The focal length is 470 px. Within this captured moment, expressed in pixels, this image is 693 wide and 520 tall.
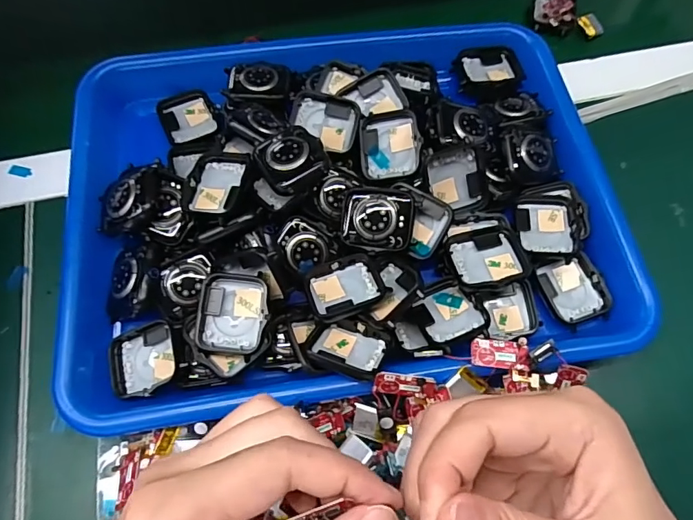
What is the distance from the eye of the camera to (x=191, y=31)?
964 mm

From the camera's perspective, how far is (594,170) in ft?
0.97

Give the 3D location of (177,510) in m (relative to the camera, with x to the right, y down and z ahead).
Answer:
(-0.047, 0.070, 0.132)

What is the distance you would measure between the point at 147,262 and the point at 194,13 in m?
0.88

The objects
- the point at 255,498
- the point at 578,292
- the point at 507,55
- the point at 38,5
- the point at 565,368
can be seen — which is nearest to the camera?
the point at 255,498

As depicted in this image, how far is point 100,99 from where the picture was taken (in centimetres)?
30.9

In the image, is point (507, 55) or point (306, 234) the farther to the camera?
point (507, 55)

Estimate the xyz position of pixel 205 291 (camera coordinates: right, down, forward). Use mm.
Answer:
(-76, 17, 255)

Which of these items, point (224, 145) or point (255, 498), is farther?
point (224, 145)

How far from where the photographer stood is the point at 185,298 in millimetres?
266

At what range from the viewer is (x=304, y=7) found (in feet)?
3.61

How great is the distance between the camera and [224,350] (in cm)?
25.2

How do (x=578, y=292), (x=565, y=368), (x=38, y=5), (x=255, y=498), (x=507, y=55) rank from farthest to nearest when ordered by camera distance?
(x=38, y=5) > (x=507, y=55) > (x=578, y=292) > (x=565, y=368) > (x=255, y=498)

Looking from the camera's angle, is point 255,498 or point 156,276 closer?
point 255,498

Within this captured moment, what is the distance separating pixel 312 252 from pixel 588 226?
17.1 centimetres

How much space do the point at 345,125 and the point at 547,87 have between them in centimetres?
14.8

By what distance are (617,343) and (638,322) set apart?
17 millimetres

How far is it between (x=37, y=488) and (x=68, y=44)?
2.506ft

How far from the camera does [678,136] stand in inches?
13.53

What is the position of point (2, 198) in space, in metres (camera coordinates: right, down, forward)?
(-0.270, -0.048, 0.370)

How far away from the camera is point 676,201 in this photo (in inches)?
13.05

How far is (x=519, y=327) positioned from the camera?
274 mm

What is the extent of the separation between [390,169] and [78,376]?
20.9cm
